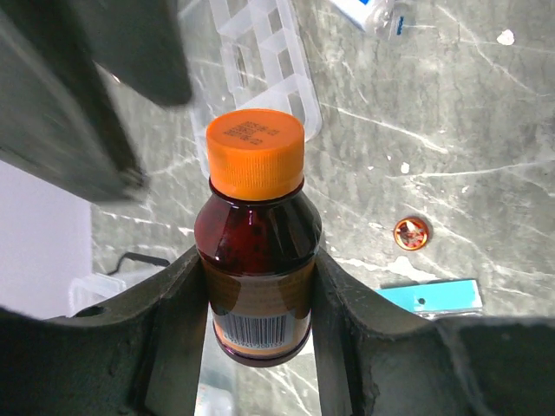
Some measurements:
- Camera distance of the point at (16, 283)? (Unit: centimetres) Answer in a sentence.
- The photo places the point at (16, 283) at a depth of 56.7 centimetres.
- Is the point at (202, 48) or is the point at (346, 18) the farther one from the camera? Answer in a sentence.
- Checking the point at (202, 48) against the point at (346, 18), the farther from the camera turns out to be the point at (202, 48).
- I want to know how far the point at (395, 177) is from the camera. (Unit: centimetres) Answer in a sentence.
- The estimated depth of the point at (395, 177) from the camera is 27.5 centimetres.
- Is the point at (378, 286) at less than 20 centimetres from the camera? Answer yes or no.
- no
